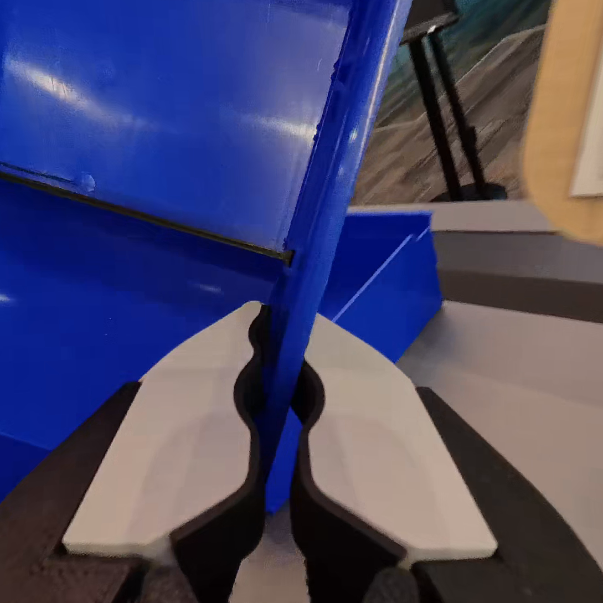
So how far away from us is the clipboard located at (576,45) in this picture? Answer: 22.0cm.
So how far away from us is the spot at (396,184) in this picture? Answer: 262.4cm.
So how far away from us is the spot at (408,491) in this picture? Answer: 7.1cm.
So how far away from us is the spot at (46,77) in this picture? Answer: 18.0cm.
So how far away from us is the spot at (302,229) in this picture? Answer: 12.3cm.
